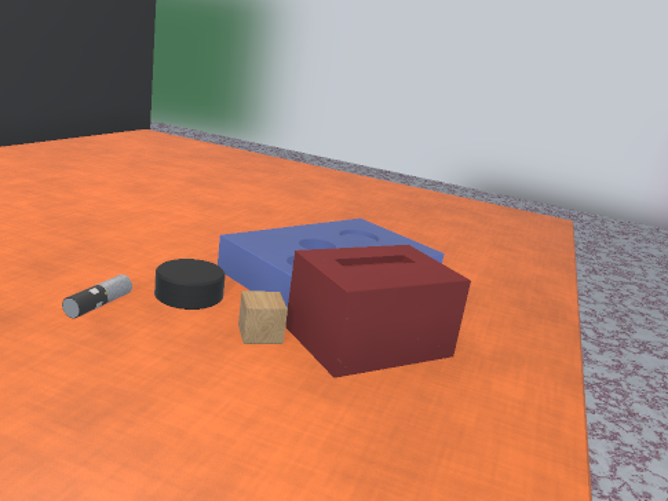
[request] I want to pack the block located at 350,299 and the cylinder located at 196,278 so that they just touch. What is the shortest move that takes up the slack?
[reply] About 5 cm.
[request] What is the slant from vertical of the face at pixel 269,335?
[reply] About 0 degrees.
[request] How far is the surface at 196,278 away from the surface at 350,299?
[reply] About 13 cm.
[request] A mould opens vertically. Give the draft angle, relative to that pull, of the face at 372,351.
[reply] About 0 degrees.
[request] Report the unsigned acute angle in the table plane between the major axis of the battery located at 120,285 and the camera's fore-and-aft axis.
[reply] About 19 degrees.
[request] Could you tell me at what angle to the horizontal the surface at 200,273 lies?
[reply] About 0 degrees.
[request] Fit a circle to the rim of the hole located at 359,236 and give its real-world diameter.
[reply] About 4 cm.
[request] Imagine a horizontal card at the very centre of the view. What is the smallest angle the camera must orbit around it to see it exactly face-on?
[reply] About 71 degrees.
